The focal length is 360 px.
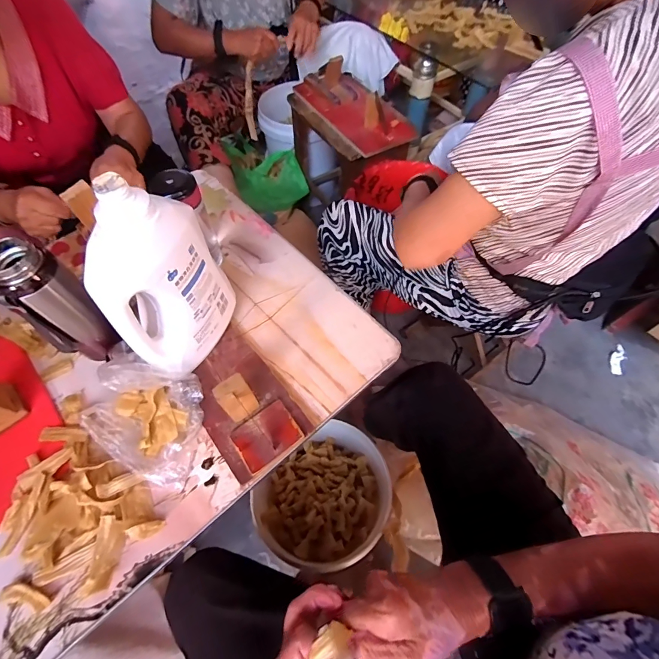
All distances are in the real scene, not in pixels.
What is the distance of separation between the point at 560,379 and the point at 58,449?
1.173 meters

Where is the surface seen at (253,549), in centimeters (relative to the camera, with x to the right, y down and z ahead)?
(-17.5, 50.9, 83.9)

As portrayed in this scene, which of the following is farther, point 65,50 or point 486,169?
point 65,50

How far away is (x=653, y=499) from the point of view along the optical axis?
78.3 centimetres

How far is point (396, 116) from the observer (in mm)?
1005

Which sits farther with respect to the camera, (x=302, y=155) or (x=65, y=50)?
(x=302, y=155)

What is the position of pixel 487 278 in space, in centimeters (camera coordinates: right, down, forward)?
(29.5, -9.4, 67.8)

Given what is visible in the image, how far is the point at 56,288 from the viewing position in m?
0.453

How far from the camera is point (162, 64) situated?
6.662ft

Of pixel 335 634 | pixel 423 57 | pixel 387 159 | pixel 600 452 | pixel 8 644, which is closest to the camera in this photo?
pixel 335 634

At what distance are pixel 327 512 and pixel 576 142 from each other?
0.699 m

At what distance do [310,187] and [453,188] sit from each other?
0.849 meters

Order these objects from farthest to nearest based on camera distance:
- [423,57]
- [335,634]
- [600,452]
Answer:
[423,57] > [600,452] > [335,634]

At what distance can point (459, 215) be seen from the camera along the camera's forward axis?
0.480m

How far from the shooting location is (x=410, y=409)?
0.588 metres

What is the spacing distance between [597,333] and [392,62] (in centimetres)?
109.8

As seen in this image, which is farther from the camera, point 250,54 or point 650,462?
point 250,54

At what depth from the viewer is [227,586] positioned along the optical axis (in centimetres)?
48.0

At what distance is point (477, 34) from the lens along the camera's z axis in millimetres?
1124

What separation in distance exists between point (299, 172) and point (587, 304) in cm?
93.1

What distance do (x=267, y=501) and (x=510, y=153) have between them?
75.8 centimetres

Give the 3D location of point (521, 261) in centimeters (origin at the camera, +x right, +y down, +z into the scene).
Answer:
(32.0, -11.3, 60.5)

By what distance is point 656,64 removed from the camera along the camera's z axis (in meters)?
0.364
